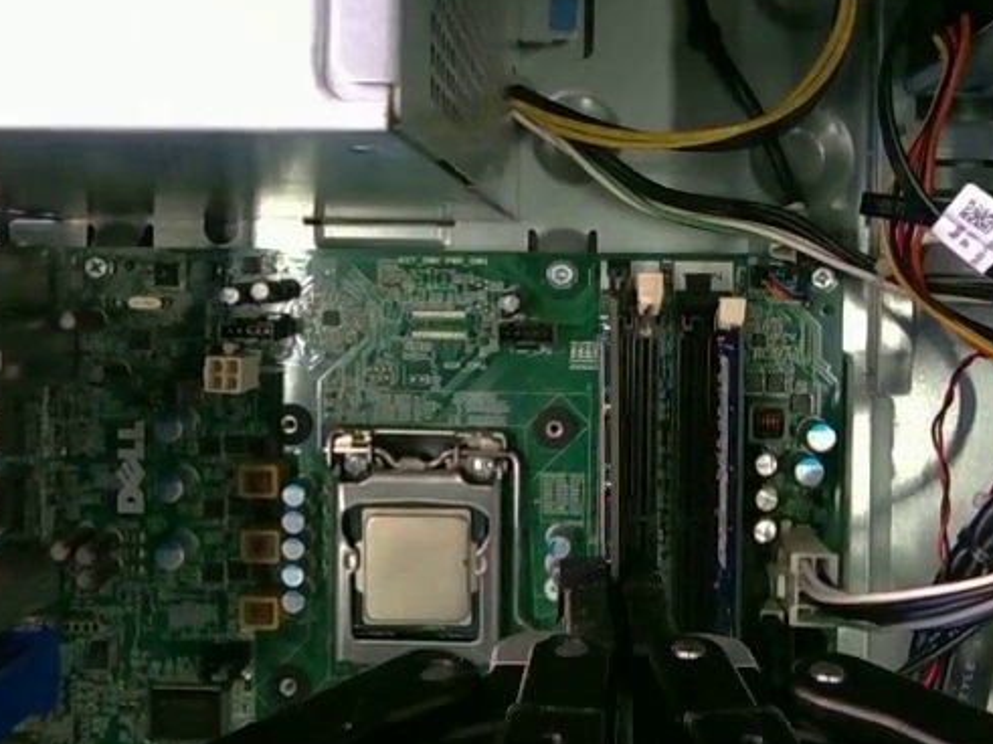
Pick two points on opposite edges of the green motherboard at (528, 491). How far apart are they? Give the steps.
Actual size ≈ 23.7 cm
Edges: (1, 503), (841, 485)
Apparent size = √((841 − 1)² + (503 − 485)²) = 840 px
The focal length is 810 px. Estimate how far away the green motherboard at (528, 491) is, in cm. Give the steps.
Depth = focal length × actual size / apparent size = 810 × 23.7 / 840 = 22.9 cm
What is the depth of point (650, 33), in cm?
23.3
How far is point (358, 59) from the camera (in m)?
0.084
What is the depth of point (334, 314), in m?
0.226
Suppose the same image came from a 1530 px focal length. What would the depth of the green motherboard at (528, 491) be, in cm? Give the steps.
Depth = focal length × actual size / apparent size = 1530 × 23.7 / 840 = 43.2 cm
